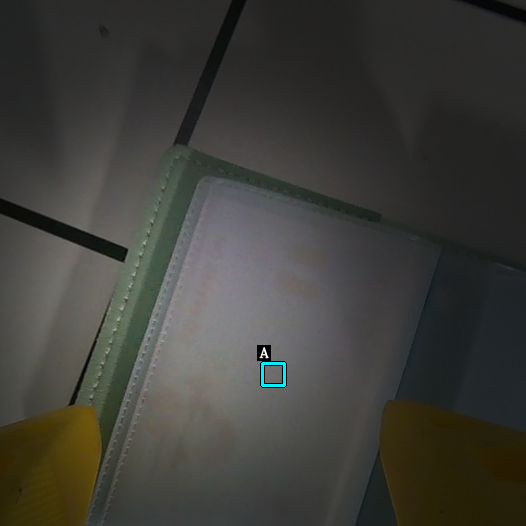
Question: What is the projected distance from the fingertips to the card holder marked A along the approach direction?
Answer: 0.021 m

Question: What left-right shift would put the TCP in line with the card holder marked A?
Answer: right: 0.010 m

